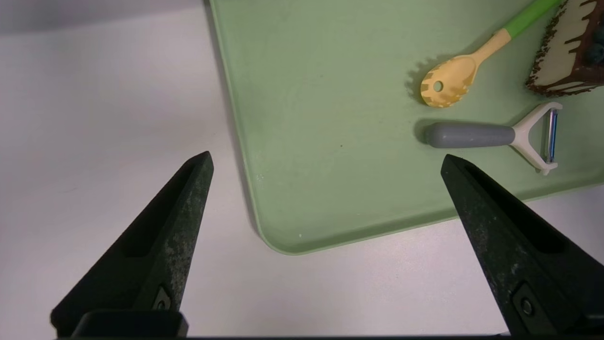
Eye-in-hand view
(1) What's the depth of the spot at column 102, row 217 in this frame, in cm?
Solution: In camera coordinates, the spot at column 102, row 217 has a depth of 26.1 centimetres.
(2) Measure how far the spot at column 150, row 223 and the spot at column 312, row 46 are from each other. I need it in cm.
Solution: The 3D distance between the spot at column 150, row 223 and the spot at column 312, row 46 comes to 23.0 centimetres.
(3) What's the depth of the spot at column 107, row 122 in this frame, in cm?
Solution: From the viewpoint of this photo, the spot at column 107, row 122 is 25.5 centimetres away.
(4) What distance separates the spot at column 397, row 37 from the camera, in cm?
Solution: The distance between the lens and the spot at column 397, row 37 is 28.0 centimetres.
(5) How far apart are the spot at column 107, row 122 and the spot at column 416, row 63 in real space, point to point, in cm?
Solution: A string stretched from the spot at column 107, row 122 to the spot at column 416, row 63 would measure 27.5 centimetres.
